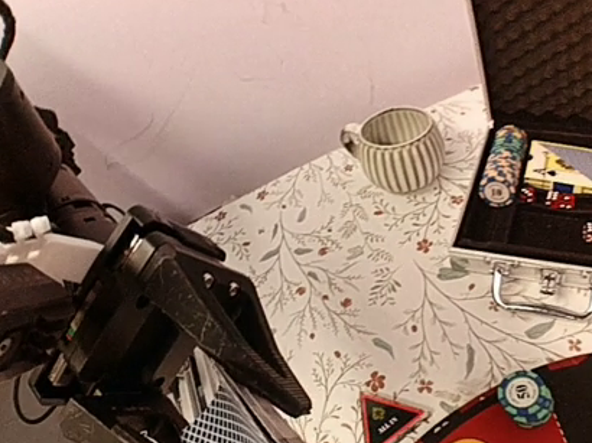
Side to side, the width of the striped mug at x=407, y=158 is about 0.096 m.
